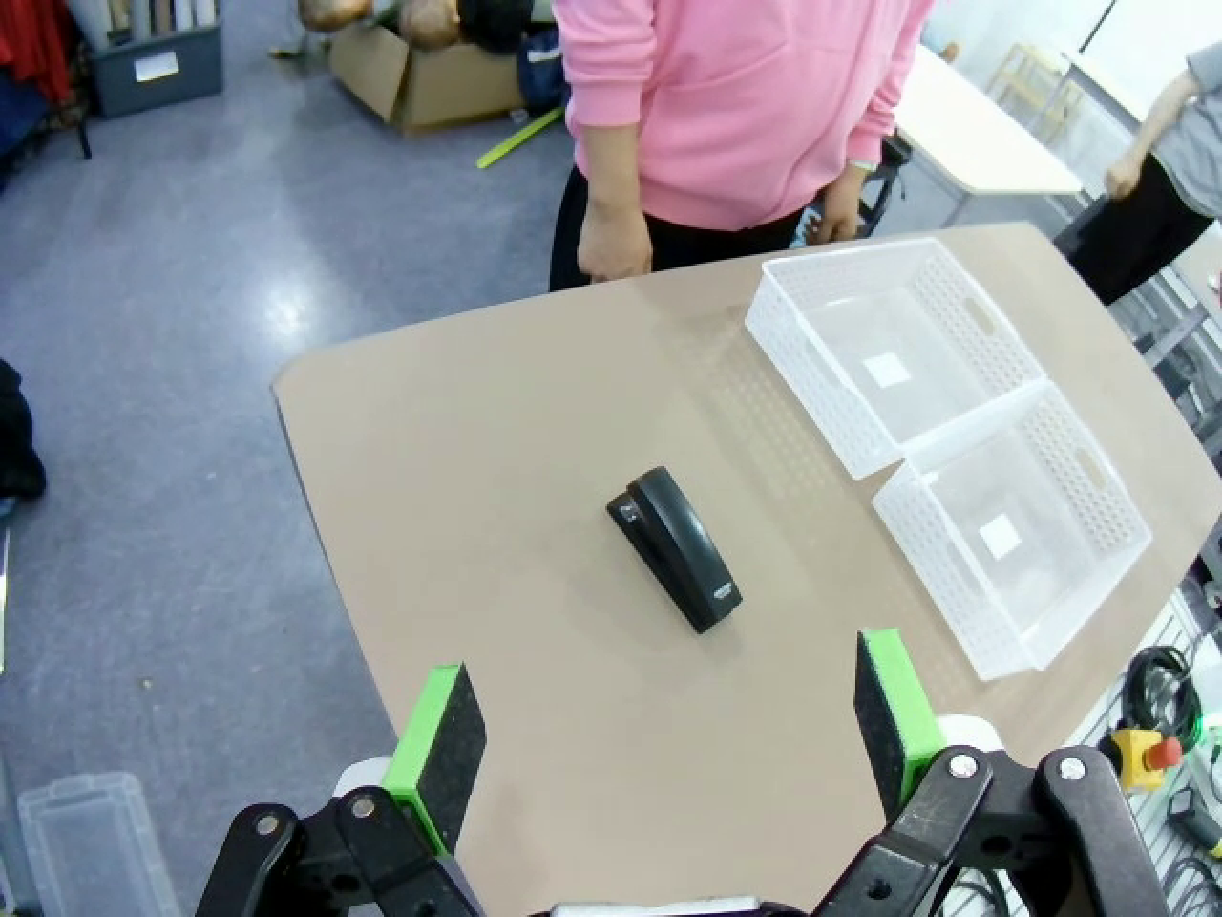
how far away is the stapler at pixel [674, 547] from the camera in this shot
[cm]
Somewhere near 46.6 cm.
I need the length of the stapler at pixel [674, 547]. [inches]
4.5 in end to end.
